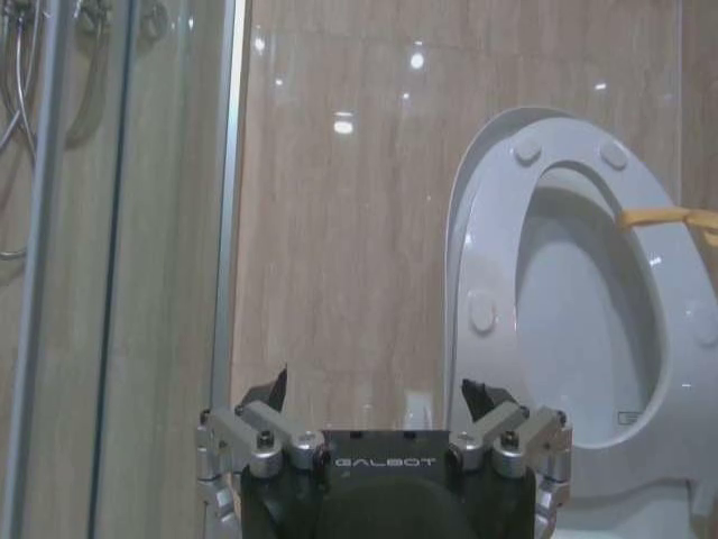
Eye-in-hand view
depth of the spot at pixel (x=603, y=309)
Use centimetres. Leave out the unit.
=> 56.0
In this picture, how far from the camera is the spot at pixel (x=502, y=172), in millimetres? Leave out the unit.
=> 528
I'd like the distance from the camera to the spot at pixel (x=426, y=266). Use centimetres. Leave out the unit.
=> 83.1
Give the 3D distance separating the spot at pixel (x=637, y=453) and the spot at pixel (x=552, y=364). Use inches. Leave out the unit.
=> 5.2
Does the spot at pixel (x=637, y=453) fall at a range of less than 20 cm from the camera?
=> no
